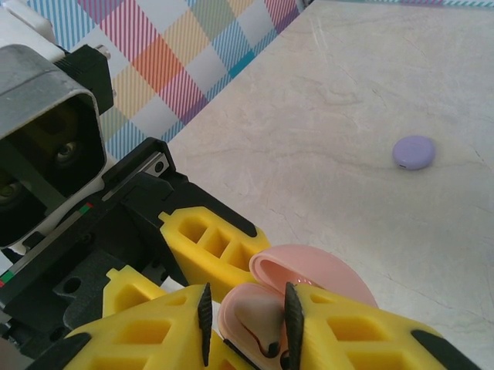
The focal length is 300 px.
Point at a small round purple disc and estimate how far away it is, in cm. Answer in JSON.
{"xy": [414, 152], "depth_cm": 39.3}
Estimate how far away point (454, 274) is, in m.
0.319
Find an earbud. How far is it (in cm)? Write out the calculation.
Location: (261, 314)
Endpoints: (259, 297), (259, 348)
Apparent size = 348 − 297 = 51 px
True size ≈ 1.5 cm
Depth = focal length × true size ÷ apparent size = 300 × 1.5 ÷ 51 = 8.8 cm
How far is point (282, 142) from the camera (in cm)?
53.5
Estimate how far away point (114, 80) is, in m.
0.626
